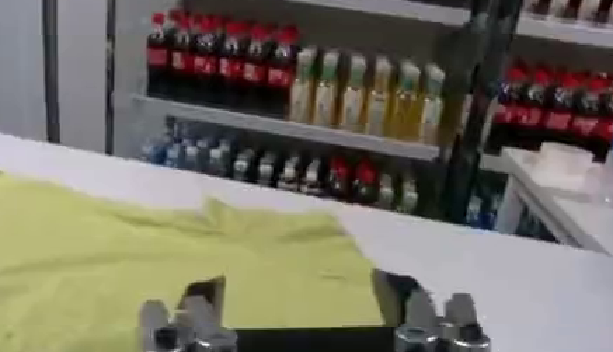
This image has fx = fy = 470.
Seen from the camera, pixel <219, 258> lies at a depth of 0.42m.
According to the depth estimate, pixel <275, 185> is 1.41m from the camera.
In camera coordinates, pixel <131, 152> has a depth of 1.77m.
